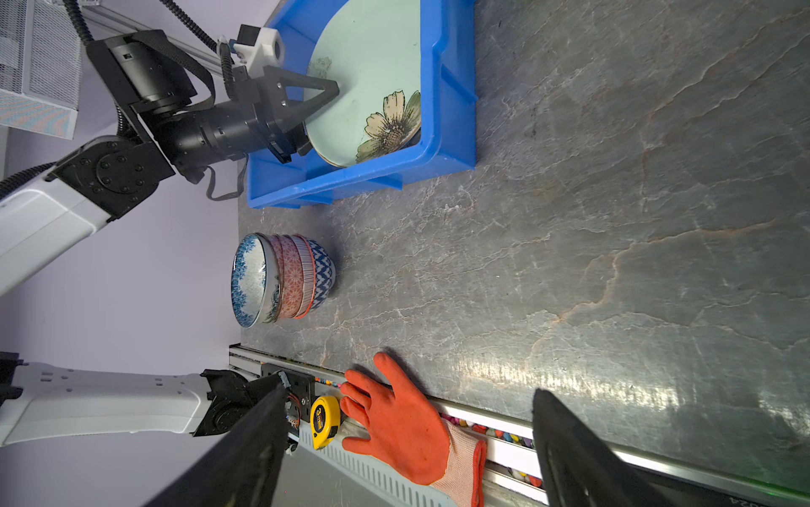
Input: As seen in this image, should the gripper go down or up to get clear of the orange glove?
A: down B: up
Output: B
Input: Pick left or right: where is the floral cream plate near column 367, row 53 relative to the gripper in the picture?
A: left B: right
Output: A
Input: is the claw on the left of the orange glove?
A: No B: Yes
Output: B
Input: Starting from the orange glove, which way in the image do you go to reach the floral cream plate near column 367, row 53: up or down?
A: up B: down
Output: A
